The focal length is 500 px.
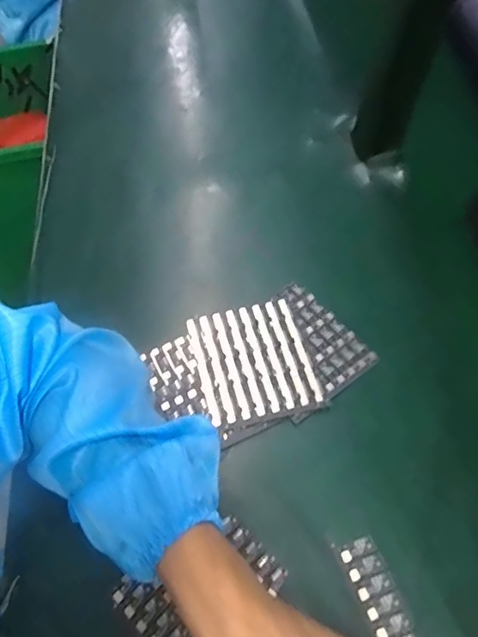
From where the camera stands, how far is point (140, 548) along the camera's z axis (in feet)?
0.88

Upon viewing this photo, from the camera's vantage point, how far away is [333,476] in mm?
384

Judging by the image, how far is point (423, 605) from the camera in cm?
34.5

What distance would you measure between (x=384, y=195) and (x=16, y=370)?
0.40m

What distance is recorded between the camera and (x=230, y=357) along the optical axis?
16.72 inches

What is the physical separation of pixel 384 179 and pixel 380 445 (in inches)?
11.02

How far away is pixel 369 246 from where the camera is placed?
514 mm

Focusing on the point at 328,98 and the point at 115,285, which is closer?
the point at 115,285

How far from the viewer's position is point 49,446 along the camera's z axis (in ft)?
0.96

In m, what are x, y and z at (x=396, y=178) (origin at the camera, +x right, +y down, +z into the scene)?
(0.158, -0.142, 0.534)

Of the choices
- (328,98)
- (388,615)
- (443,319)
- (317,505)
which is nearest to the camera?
(388,615)

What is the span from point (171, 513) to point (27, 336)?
5.67 inches

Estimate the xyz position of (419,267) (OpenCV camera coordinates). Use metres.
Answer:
(0.166, -0.047, 0.491)

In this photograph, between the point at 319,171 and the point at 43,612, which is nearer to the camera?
the point at 43,612

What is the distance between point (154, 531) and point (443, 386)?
0.882 ft

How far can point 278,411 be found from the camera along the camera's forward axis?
0.40 metres

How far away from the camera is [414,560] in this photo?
0.36m

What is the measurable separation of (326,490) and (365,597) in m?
0.07

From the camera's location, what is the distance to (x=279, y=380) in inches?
16.35

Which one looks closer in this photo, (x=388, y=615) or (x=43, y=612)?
(x=388, y=615)

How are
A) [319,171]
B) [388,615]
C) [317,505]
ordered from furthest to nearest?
[319,171] → [317,505] → [388,615]

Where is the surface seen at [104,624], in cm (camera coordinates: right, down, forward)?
(-12.4, 27.9, 43.8)

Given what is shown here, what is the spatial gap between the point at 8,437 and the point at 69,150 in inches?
14.97
